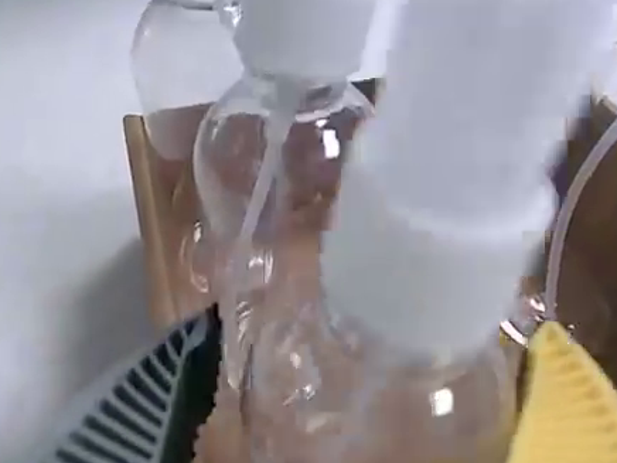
**Camera distance of the surface at <23, 214>?
1: 253 mm
2: 148 mm**
1

**Say the depth of the surface at <109, 146>.
1: 527 mm
2: 157 mm
3: 287 mm**
3

**What distance separates the surface at <78, 160> from the camera?
1: 881 mm
2: 496 mm
3: 279 mm**
3

**Verify: the surface at <26, 286> has smaller depth from the camera than the surface at <30, 179>.
1: Yes
2: No**
1

**Tell me how far into the scene the surface at <3, 146> sits, measured from the camera.
1: 444 mm
2: 118 mm
3: 286 mm
4: 184 mm**
3

**What's the camera's distance to the surface at <102, 180>?
1: 497 mm
2: 914 mm
3: 270 mm**
3

